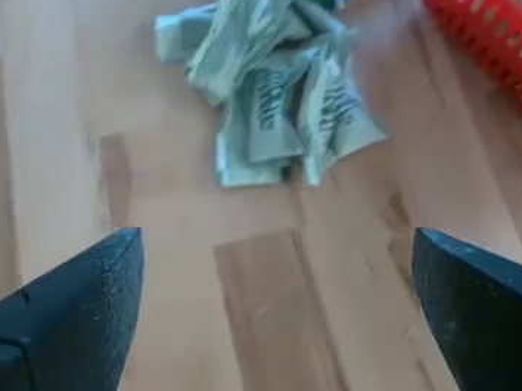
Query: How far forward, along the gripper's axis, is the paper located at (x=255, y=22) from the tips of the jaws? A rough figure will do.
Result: 6in
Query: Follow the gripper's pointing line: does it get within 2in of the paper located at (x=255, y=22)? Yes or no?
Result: yes
